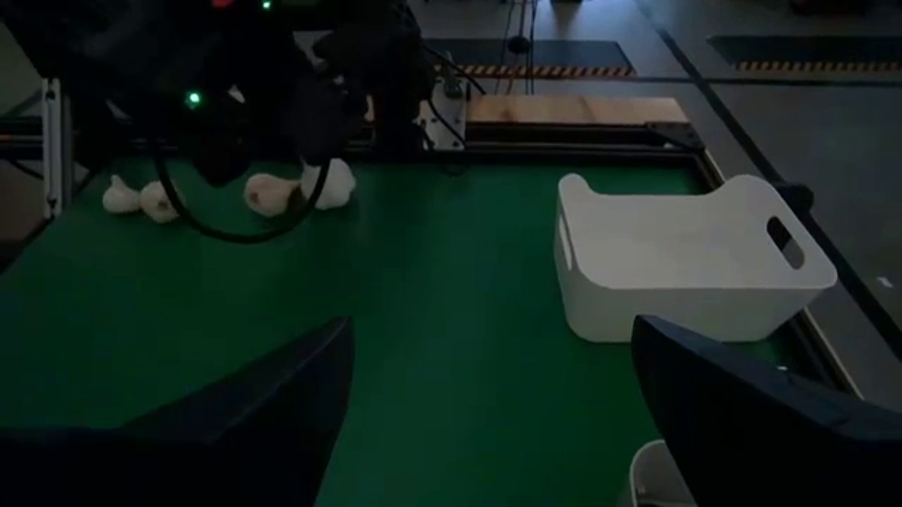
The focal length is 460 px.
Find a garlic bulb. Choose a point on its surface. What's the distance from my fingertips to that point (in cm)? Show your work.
Where the fingertips would meet: at (499, 334), depth ≈ 10.9 cm
Garlic bulb: at (120, 197), depth ≈ 48.1 cm
Ahead = object depth - fingertip depth = 48.1 - 10.9 = 37.2 cm
Right of the fingertips ≈ -36.5 cm
Down from the fingertips ≈ -8.1 cm
Straight-line distance = √(ahead² + right² + down²) = √(37.2² + (-36.5)² + (-8.1)²) = 52.7 cm
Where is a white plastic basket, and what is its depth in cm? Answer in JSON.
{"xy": [674, 258], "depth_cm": 44.9}
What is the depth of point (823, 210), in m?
1.787
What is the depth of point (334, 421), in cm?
9.4
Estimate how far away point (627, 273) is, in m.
0.440
